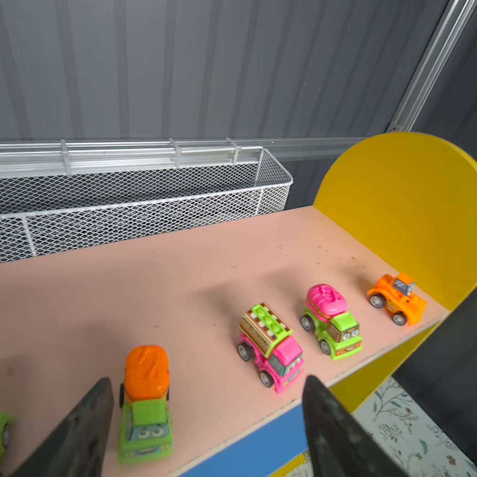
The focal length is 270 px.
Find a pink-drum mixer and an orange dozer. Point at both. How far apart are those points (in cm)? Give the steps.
Pink-drum mixer: pixel (333, 322), depth: about 20.9 cm
Orange dozer: pixel (396, 299), depth: about 25.0 cm
Gap across the image: about 7.9 cm
Depth gap = 25.0 - 20.9 = 4.1 cm
Total distance = sqrt(gap across the image^2 + depth gap^2) = sqrt(7.9^2 + 4.1^2) = 8.9 cm
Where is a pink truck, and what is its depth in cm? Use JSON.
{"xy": [273, 349], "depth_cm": 18.4}
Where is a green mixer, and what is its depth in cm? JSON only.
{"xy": [145, 404], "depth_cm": 14.3}
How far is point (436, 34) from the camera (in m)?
0.493
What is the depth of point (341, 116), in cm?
51.9
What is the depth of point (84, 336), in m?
0.203
